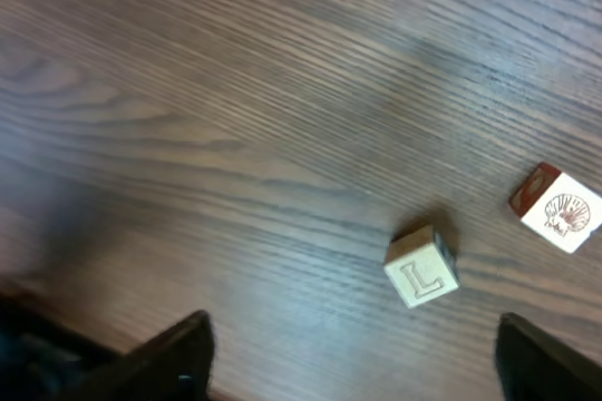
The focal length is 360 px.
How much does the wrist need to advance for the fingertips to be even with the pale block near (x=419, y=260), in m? 0.086 m.
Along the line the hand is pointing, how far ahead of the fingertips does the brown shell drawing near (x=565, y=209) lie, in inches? 3.2 in.
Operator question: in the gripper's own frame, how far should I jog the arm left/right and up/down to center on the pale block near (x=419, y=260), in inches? 1.3 in to the right, 1.4 in down.
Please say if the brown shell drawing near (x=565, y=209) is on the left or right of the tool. Right.
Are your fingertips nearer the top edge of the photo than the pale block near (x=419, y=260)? No.
